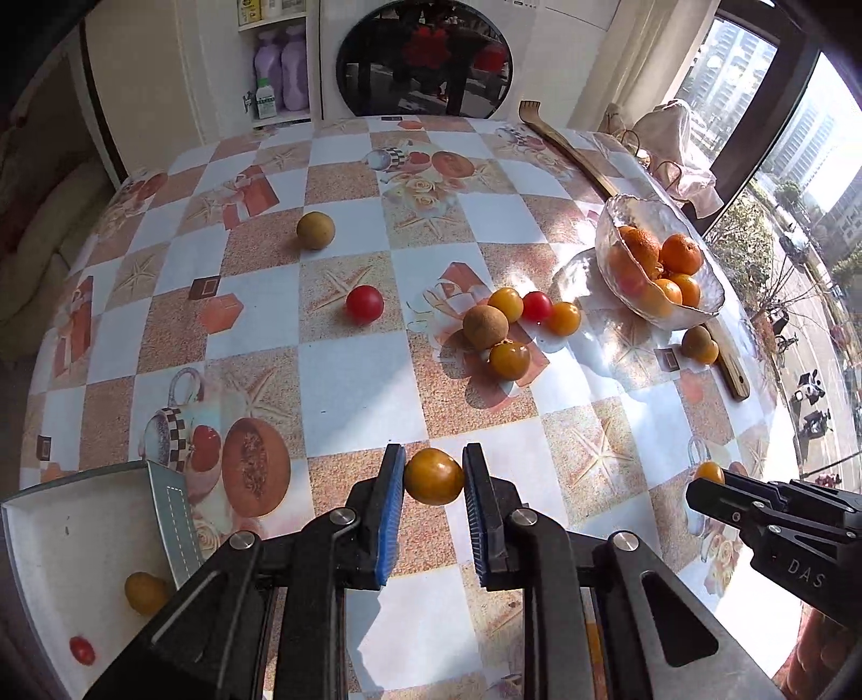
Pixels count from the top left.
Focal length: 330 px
For a 11 mm opening, is the yellow tomato narrow enough?
A. Yes B. No
-> B.
what is distance of the brown round fruit to the camera
A. 200 mm B. 288 mm
-> A.
Need depth of the yellow tomato from the camera.
A. 389 mm B. 110 mm C. 59 mm D. 207 mm
-> B.
